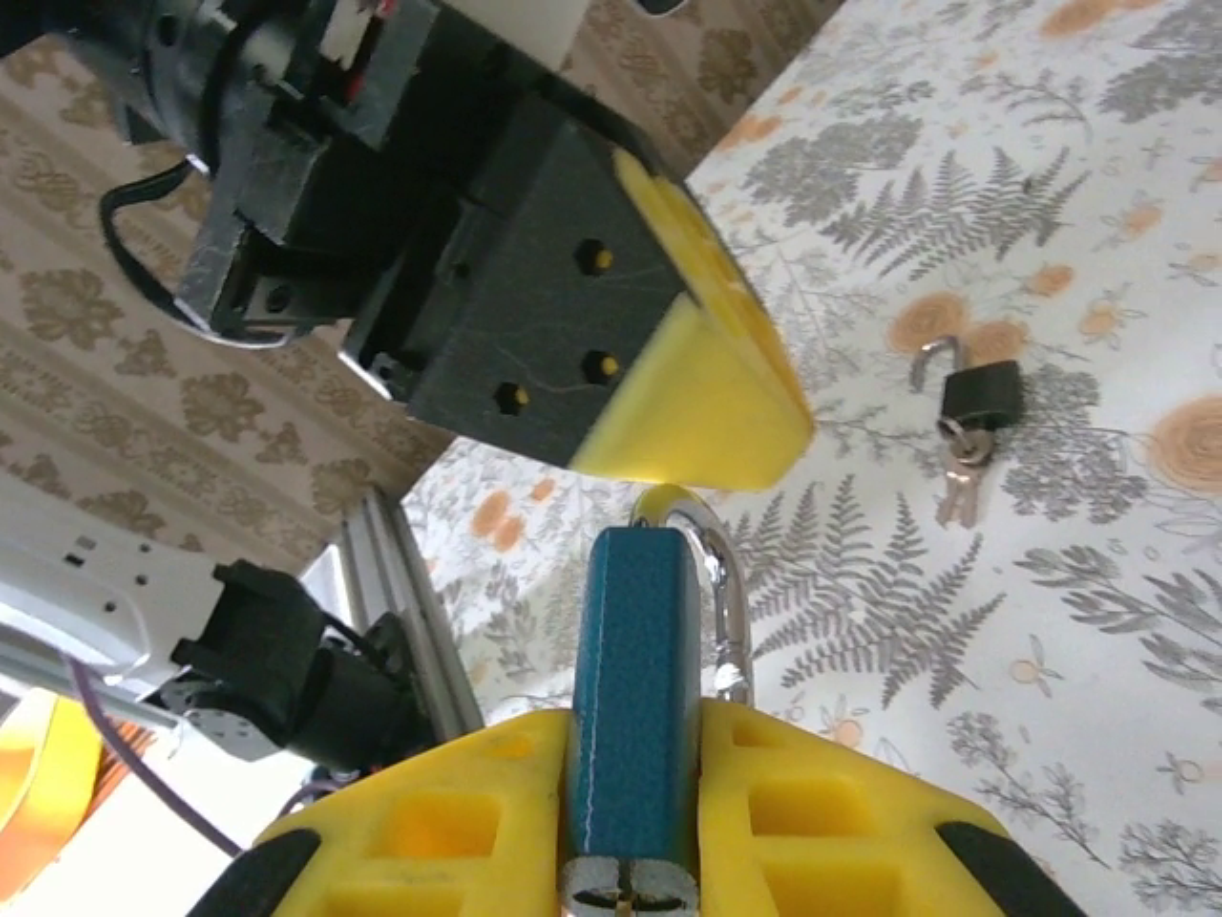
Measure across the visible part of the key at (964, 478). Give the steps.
Actual size ≈ 4.0 cm
Endpoints: (958, 520), (973, 430)
Apparent size = √((973 − 958)² + (520 − 430)²) = 91 px
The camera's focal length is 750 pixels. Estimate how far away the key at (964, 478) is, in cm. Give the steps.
Depth = focal length × actual size / apparent size = 750 × 4.0 / 91 = 33.0 cm
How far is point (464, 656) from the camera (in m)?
0.48
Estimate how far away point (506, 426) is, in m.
0.13
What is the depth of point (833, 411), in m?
0.39
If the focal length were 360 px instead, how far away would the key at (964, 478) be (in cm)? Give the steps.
Depth = focal length × actual size / apparent size = 360 × 4.0 / 91 = 15.8 cm
